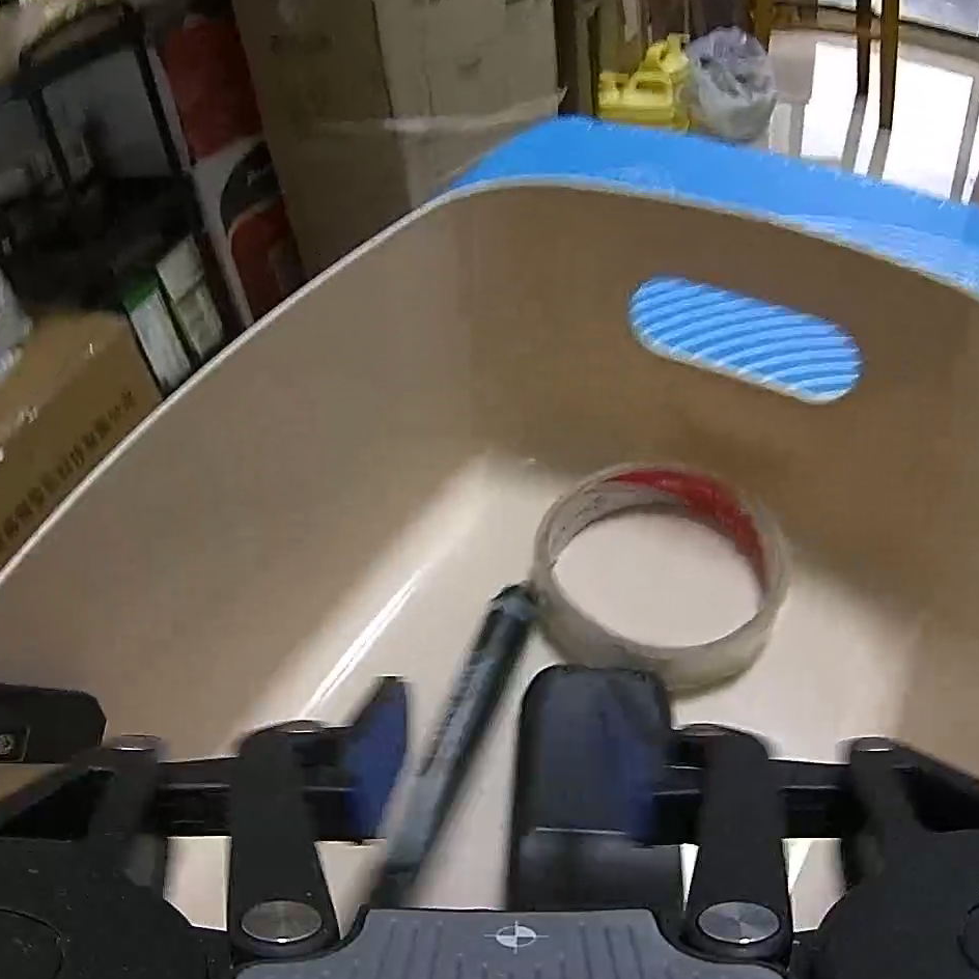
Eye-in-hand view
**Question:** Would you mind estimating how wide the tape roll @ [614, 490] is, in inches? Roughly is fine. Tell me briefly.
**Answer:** A gripper closing on the tape roll @ [614, 490] needs an opening of about 3 inches.

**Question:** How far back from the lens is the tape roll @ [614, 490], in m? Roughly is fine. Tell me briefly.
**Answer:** The tape roll @ [614, 490] lies at roughly 0.29 meters from the camera.

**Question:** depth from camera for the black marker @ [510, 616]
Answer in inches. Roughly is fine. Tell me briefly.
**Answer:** Looking through the camera, the black marker @ [510, 616] is about 10 inches away.

